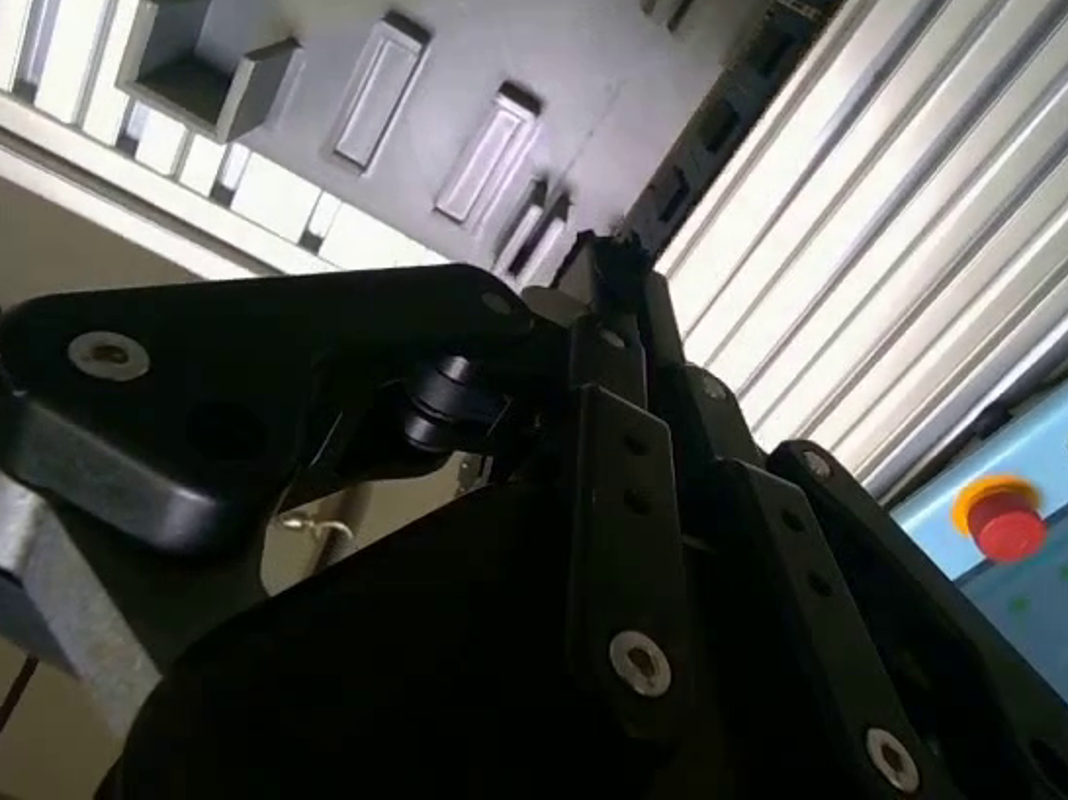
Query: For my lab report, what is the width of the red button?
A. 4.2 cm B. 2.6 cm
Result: B
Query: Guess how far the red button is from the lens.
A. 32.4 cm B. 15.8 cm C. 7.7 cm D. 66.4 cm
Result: A
